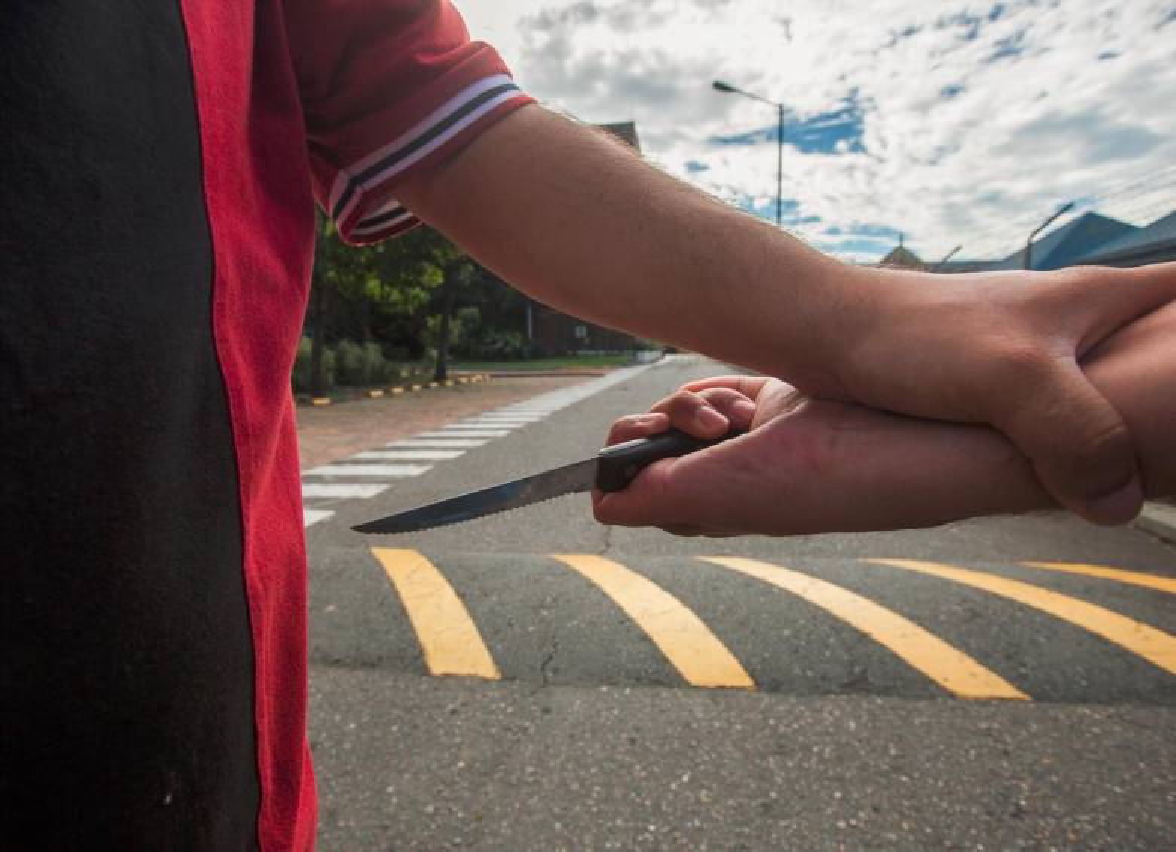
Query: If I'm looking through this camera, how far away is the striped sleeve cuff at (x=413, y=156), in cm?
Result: About 56.5 centimeters.
